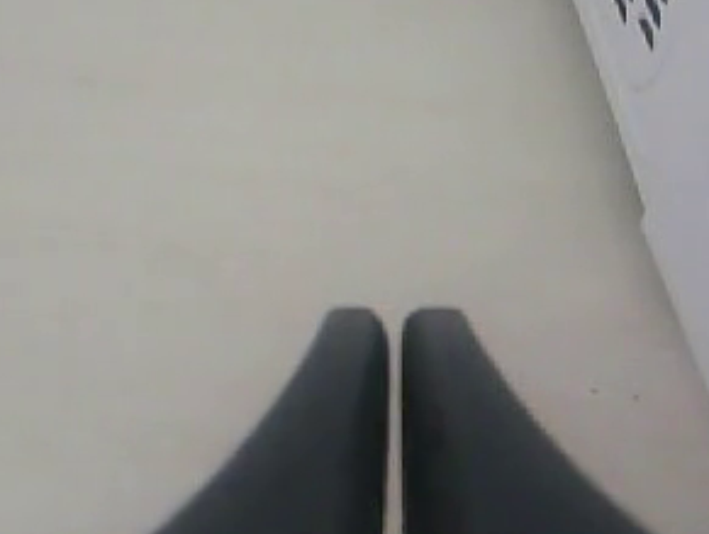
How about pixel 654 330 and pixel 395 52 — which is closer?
pixel 654 330

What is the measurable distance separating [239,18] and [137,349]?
0.683 feet

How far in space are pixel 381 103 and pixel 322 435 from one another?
1.282 feet

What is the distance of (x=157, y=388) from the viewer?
347 mm

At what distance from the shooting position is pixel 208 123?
0.453 meters

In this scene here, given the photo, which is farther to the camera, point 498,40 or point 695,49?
point 498,40

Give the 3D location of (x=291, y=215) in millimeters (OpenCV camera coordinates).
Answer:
(-22, -18, 412)

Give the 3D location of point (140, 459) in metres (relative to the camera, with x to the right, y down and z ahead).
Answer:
(-0.056, 0.050, 0.327)

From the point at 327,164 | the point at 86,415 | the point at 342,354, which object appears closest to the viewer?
the point at 342,354

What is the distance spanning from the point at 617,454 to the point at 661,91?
5.33 inches

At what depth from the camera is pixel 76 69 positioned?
0.474 metres

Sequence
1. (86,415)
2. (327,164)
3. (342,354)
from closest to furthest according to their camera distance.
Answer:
(342,354) < (86,415) < (327,164)

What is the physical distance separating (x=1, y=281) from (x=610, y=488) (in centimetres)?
19.1

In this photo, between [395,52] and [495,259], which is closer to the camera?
[495,259]

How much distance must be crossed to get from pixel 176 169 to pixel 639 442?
0.611 feet

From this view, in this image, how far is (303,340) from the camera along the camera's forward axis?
36.6cm

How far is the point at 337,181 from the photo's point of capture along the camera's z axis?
42.9 cm

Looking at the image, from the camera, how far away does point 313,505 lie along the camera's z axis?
80 millimetres

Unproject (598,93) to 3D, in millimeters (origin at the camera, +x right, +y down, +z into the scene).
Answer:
(101, -72, 491)

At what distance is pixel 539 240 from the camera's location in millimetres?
412

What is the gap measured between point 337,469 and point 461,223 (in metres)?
0.334

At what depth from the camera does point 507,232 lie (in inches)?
16.30

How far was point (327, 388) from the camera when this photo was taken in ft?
0.323
